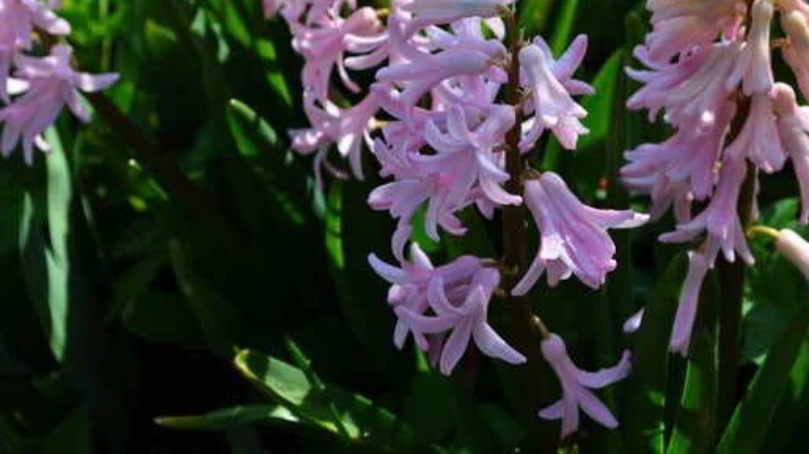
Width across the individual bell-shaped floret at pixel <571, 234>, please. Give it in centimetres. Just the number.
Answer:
2.6
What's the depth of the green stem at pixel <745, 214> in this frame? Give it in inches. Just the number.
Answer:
16.8
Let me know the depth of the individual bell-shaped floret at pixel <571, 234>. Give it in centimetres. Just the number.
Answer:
37.6
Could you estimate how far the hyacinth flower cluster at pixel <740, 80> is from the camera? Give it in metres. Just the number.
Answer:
0.397
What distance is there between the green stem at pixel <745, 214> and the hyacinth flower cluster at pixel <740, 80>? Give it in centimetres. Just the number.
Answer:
4.4
